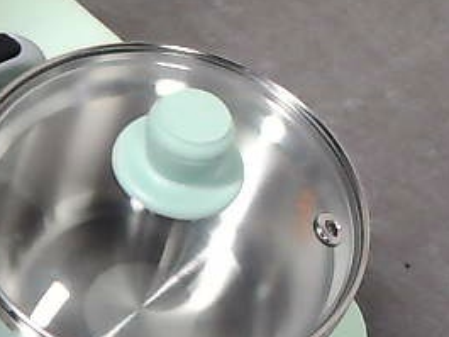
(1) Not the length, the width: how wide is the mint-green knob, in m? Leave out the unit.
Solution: 0.044
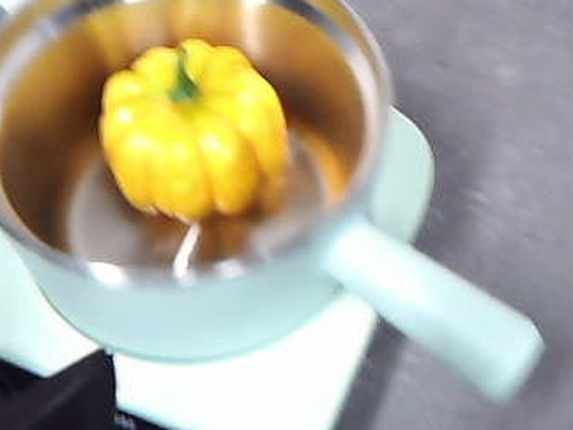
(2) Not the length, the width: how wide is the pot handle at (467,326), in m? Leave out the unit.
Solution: 0.028
